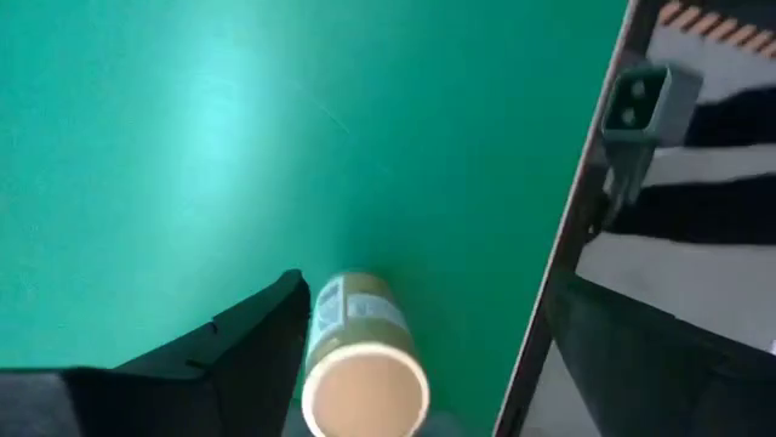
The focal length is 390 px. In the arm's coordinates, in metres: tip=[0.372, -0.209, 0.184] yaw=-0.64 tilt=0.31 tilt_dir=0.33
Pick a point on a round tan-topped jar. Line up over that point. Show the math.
Round tan-topped jar: pixel (364, 364)
Spot straight below the gripper: (363, 227)
Error right in the image ≈ -0.012 m
Error up in the image ≈ -0.050 m
Image right, in the arm's axes = (cos(yaw), sin(yaw)) = (cos(-0.64), sin(-0.64)) = (0.802, -0.597)
Image up, in the arm's axes = (-sin(yaw), cos(yaw)) = (0.597, 0.802)
Move = error right × image right + error up × image up = -0.012 × (0.802, -0.597) + (-0.050) × (0.597, 0.802) = (-0.039, -0.033) m
Target = tip + move = (0.372, -0.209) + (-0.039, -0.033) = (0.333, -0.242) m
Distance to move = √((-0.039)² + (-0.033)²) = 0.051 m
Lined up to begin with (within 0.02 m)? 0.051 ≥ 0.02, so no
